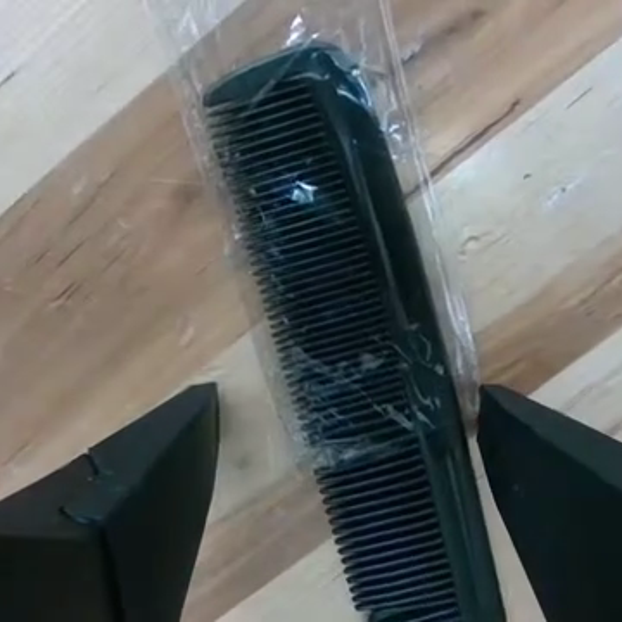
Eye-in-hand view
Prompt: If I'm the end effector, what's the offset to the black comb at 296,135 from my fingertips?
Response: left 1.0 cm, up 5.2 cm and forward 0.4 cm

